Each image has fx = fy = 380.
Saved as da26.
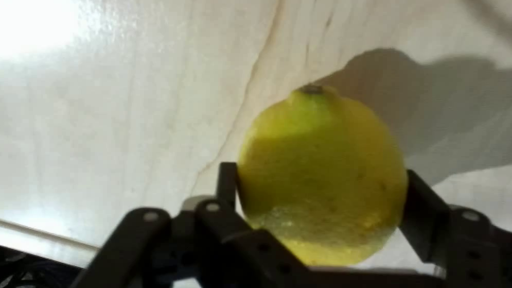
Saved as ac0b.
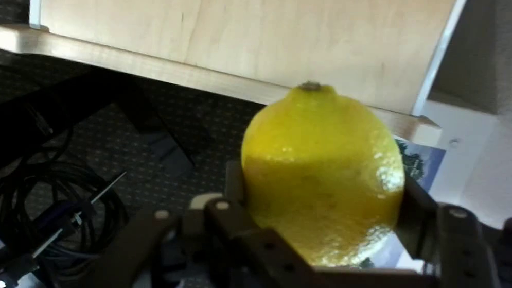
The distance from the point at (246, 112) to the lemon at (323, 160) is 92.0 cm.
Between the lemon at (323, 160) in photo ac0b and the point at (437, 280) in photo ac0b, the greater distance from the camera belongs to the lemon at (323, 160) in photo ac0b.
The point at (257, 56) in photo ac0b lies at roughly 32.9 cm from the camera.
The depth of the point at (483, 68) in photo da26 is 16.9 cm.
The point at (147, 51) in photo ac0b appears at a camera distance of 32.9 cm.
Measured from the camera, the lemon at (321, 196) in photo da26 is 13.3 cm away.
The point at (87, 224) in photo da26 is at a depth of 22.9 cm.
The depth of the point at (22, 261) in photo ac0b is 32.9 cm.
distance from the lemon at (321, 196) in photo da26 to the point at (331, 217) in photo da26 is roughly 0.8 cm
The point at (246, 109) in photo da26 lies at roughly 18.6 cm from the camera.
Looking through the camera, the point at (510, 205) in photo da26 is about 20.2 cm away.
